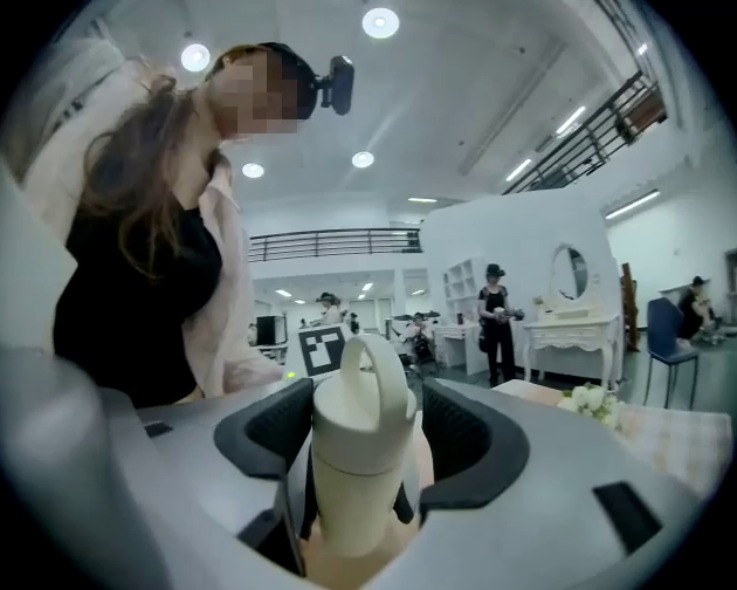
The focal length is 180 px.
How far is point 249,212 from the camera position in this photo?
4209mm

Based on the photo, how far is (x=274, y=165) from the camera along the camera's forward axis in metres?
3.33

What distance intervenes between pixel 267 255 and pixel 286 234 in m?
0.74

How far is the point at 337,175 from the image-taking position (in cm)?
384.8

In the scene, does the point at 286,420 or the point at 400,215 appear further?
the point at 400,215

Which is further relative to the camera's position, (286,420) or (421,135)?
(421,135)

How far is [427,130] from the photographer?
2.92m

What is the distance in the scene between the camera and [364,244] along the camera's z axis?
4.42 metres

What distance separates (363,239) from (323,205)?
1505 millimetres

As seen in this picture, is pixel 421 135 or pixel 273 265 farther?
pixel 273 265

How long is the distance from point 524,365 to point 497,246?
1.64 m

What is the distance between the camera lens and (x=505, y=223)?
6.592ft

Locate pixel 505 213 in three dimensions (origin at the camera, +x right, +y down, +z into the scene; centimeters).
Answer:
(193.9, -114.0, 198.7)

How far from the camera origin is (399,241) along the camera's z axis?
452.5 centimetres

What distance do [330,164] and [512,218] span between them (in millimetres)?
3903

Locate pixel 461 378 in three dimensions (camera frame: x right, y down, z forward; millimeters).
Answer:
(1293, 1171, 2175)

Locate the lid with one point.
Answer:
(360, 400)

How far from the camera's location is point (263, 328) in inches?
102.00
